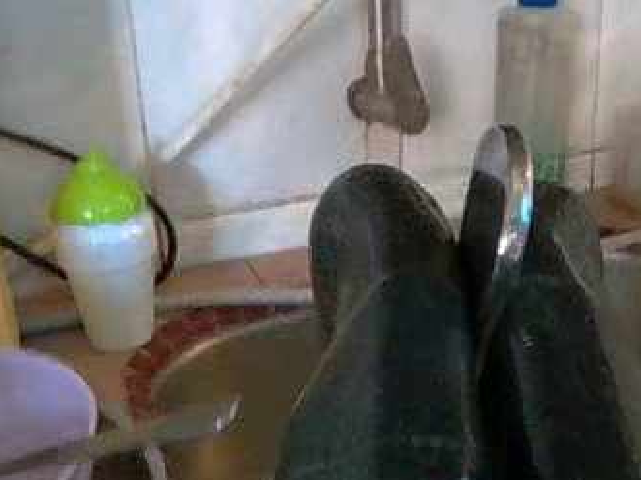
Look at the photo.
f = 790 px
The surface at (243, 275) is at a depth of 56.8cm.
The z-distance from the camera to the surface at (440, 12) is 59.6cm.
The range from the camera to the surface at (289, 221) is 60.2cm.
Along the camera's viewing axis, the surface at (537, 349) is 6.5cm out.
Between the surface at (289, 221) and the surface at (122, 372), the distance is 19.2cm.
